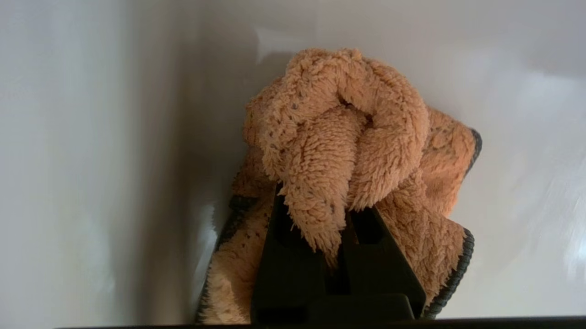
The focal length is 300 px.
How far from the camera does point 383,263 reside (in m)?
0.074

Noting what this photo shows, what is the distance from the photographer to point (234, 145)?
0.140 metres

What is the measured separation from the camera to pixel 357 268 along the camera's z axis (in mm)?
73

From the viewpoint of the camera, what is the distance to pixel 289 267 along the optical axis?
7.5cm

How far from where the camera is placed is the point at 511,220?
0.181 m

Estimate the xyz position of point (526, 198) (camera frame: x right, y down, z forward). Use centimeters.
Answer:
(14.1, 2.0, 17.7)

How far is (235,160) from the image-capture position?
143mm

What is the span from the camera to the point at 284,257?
0.077 metres

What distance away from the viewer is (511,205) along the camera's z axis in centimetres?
17.7

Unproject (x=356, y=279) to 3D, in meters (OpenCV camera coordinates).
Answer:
(0.015, 0.027, 0.071)

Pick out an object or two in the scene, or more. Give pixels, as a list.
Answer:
- towel (343, 128)
